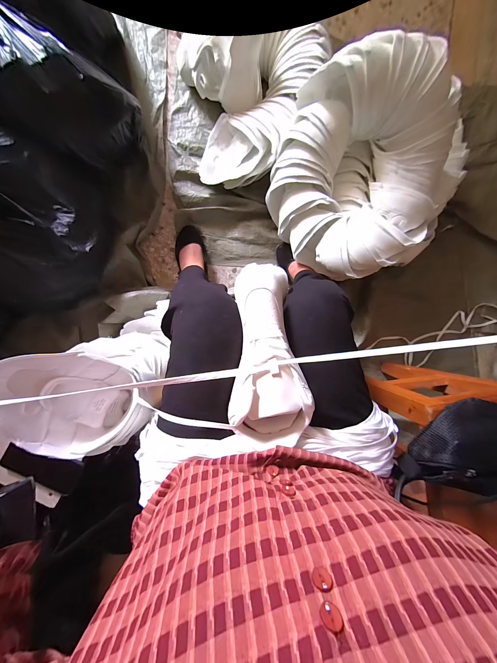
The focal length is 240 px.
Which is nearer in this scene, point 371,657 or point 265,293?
point 371,657

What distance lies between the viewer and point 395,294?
86.2 cm

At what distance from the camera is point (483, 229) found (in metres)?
0.95

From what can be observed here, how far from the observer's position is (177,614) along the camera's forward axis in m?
0.15

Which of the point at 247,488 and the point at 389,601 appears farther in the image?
the point at 247,488

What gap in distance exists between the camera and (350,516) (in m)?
0.19

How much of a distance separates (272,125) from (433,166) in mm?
436

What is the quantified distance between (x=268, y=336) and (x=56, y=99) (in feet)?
2.20

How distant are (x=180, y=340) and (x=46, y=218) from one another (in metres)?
0.54

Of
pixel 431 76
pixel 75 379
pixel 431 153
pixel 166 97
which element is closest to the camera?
pixel 75 379

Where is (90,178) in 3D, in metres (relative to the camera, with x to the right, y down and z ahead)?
(-0.396, -0.385, 0.605)

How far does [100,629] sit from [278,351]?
276 mm

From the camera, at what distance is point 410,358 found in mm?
857

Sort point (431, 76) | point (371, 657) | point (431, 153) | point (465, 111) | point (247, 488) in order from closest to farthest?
point (371, 657) → point (247, 488) → point (431, 76) → point (431, 153) → point (465, 111)

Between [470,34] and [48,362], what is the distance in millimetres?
1650

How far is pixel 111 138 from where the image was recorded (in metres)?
0.58

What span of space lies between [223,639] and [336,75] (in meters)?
0.91

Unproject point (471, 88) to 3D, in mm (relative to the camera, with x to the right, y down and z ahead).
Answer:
(800, -872, 866)

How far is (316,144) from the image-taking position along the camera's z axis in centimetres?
62.0

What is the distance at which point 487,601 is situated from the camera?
150 millimetres

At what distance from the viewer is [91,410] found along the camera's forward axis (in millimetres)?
462

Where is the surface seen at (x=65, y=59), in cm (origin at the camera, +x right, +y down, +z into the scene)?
(-37.6, -55.8, 49.6)

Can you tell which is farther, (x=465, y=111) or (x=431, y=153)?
(x=465, y=111)
